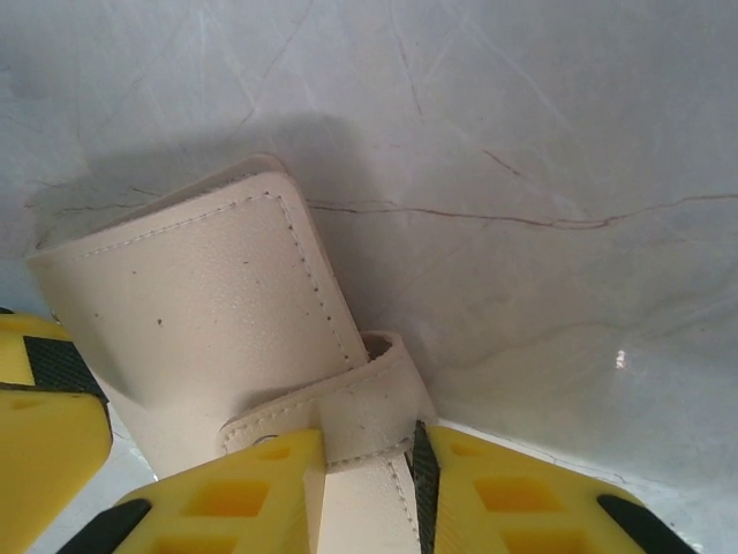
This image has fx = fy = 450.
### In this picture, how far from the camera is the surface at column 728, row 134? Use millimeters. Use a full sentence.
The distance between the lens and the surface at column 728, row 134 is 61mm.

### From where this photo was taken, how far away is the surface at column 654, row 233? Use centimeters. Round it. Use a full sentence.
The surface at column 654, row 233 appears at a camera distance of 7cm.

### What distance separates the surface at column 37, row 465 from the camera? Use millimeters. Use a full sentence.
The surface at column 37, row 465 sits 84mm from the camera.

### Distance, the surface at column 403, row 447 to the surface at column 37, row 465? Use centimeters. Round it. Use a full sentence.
Going straight from the surface at column 403, row 447 to the surface at column 37, row 465 covers 7cm.

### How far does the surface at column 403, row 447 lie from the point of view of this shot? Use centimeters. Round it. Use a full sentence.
Relative to the camera, the surface at column 403, row 447 sits at a depth of 9cm.

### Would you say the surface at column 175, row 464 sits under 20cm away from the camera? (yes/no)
Yes

